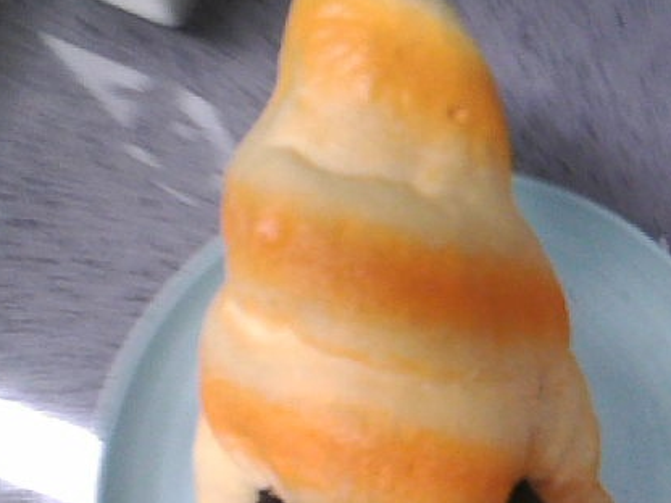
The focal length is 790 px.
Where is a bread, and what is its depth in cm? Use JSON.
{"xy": [392, 379], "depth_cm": 9.6}
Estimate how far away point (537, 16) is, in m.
0.257
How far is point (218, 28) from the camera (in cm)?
24.9
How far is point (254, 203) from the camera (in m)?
0.101
